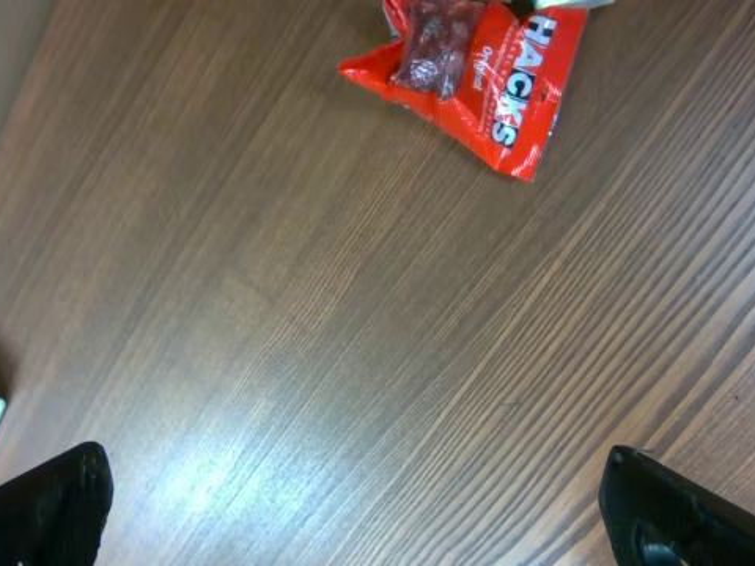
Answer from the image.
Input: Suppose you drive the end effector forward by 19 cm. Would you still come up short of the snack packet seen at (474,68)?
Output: yes
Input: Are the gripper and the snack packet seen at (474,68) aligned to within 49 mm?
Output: no
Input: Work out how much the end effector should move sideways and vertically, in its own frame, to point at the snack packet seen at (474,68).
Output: right 8.0 cm and up 6.0 cm
